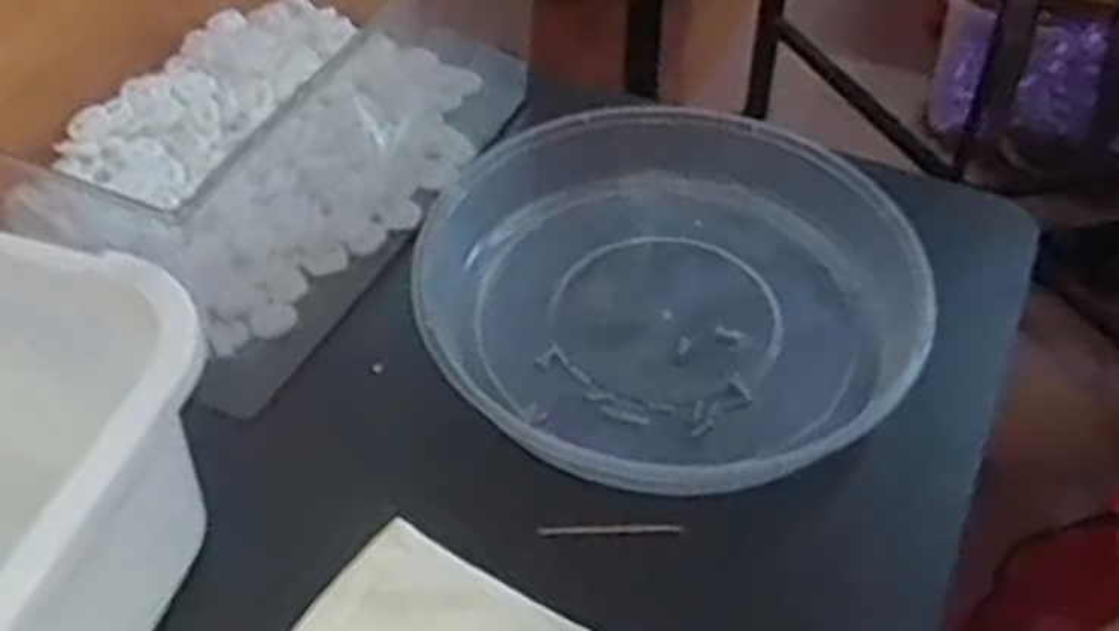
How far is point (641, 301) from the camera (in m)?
0.52
